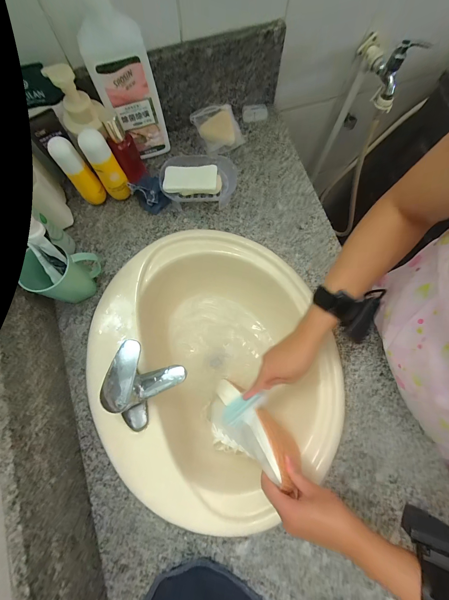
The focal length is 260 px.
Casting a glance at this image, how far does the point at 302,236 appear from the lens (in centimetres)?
54.7

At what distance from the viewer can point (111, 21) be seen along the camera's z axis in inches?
14.54

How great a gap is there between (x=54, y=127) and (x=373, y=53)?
2.173 ft

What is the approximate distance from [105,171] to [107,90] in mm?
125

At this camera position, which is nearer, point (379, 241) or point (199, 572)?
point (379, 241)

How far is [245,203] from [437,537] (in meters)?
0.579

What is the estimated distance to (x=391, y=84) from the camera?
0.560 meters

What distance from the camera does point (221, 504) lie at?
0.426 m

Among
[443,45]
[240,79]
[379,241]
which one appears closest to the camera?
[379,241]

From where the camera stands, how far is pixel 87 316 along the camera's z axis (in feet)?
1.677

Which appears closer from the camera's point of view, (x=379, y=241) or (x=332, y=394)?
(x=379, y=241)

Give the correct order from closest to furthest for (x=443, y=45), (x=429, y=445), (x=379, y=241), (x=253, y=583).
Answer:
(x=379, y=241), (x=253, y=583), (x=429, y=445), (x=443, y=45)

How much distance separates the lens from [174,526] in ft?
1.393

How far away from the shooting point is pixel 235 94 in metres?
0.559

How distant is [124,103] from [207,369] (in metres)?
0.536

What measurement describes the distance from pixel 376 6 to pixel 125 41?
59.9cm

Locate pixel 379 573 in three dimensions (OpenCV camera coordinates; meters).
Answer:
(0.170, 0.298, 0.285)

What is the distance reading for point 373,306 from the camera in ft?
1.287

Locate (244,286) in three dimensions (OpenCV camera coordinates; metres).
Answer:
(0.046, -0.030, 0.595)

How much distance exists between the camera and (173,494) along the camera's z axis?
42.7 cm

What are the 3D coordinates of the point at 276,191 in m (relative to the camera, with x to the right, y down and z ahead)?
(0.115, -0.238, 0.571)

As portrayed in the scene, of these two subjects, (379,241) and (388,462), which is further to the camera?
(388,462)

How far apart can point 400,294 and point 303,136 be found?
24.91 inches
